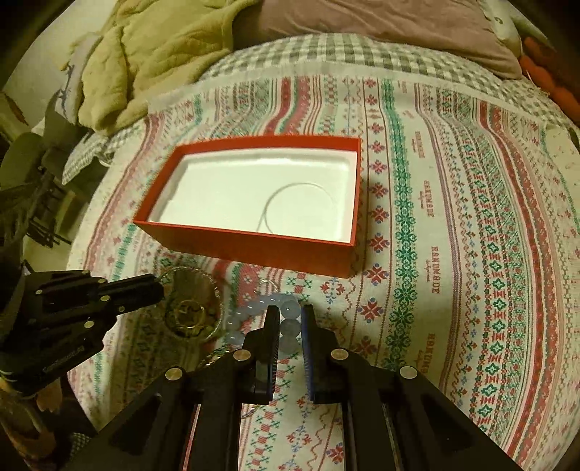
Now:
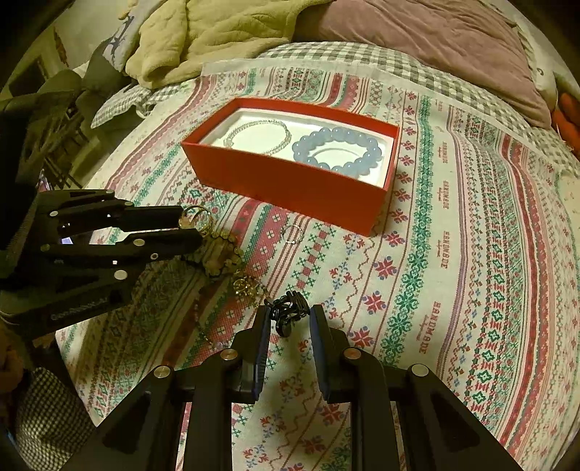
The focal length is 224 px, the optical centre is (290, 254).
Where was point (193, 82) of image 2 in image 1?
[143, 122]
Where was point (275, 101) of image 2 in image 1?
[219, 141]
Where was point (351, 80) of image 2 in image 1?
[301, 81]
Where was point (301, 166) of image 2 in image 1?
[253, 235]
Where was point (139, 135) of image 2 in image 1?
[104, 193]
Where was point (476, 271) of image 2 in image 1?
[472, 285]
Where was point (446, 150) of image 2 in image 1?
[420, 141]
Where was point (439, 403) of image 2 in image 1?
on the gripper
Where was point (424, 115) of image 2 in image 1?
[388, 101]
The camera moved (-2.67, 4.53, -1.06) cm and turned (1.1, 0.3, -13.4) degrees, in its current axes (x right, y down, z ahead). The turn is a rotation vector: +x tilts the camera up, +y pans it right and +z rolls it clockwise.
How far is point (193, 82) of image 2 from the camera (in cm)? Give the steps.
Same point in image 1: (143, 122)
Lens distortion: too large to triangulate
Depth ≈ 37.1 cm
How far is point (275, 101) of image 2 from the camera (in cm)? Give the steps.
Same point in image 1: (219, 141)
Lens distortion: too large to triangulate
Depth ≈ 19.1 cm
